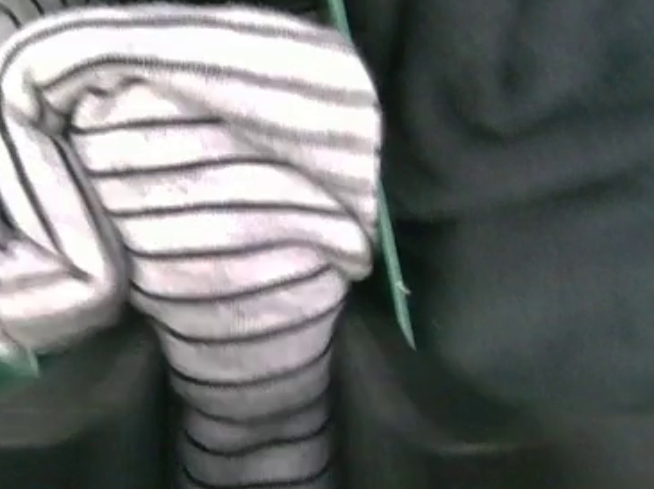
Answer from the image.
If this image were split down the middle into two tiles, which tile would lack the part of the fabric @ 558,43, right or left?
left
If I push the fabric @ 558,43 from its left side, will it move away from the centre or toward the centre of the photo?
away from the centre
